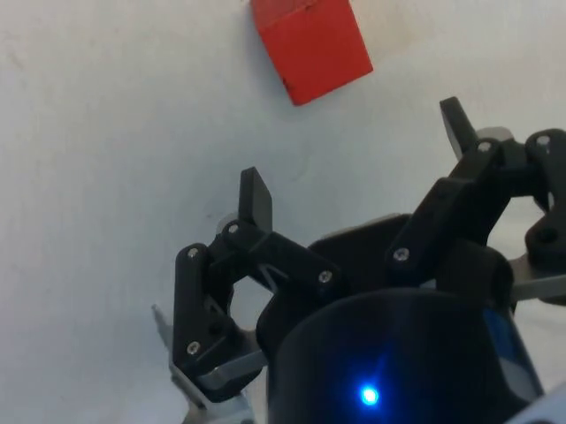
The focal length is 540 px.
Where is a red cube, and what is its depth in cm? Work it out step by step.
Position in the image: (309, 46)
Edges: (268, 55), (357, 23)
Apparent size = sqrt((357 - 268)^2 + (55 - 23)^2) = 95 px
Real size ≈ 4.9 cm
Depth = focal length * real size / apparent size = 540 * 4.9 / 95 = 27.9 cm
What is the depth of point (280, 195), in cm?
40.1
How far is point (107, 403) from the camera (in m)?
0.531
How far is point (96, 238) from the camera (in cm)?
40.4
